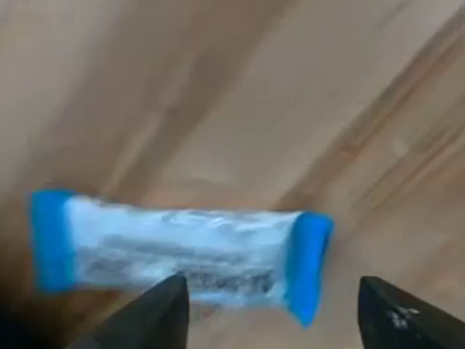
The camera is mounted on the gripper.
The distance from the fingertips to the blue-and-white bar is 0.04 meters.
